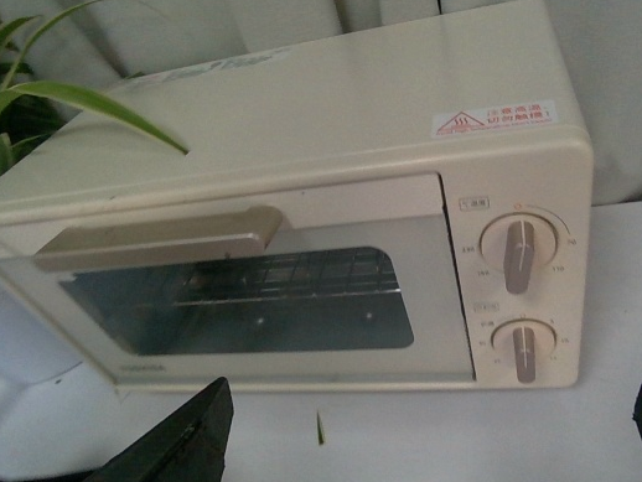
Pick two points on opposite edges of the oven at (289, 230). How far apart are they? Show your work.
Actual size ≈ 25.1 cm
Edges: (287, 47), (291, 388)
Apparent size = √((291 − 287)² + (388 − 47)²) = 341 px
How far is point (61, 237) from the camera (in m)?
0.258
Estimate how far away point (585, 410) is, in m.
0.325
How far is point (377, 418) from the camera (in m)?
0.354
